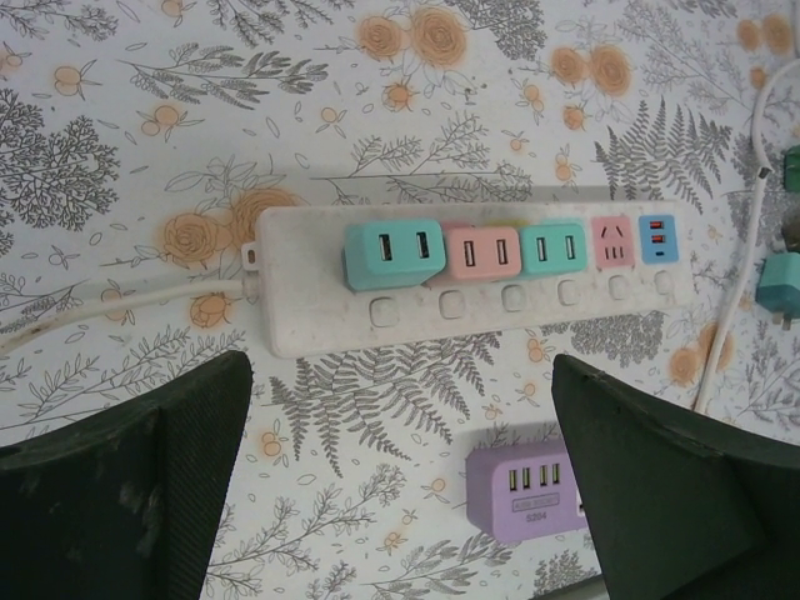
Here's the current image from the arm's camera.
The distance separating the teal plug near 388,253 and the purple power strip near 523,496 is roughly 17.5 cm.
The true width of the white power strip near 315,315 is 7.6 cm.
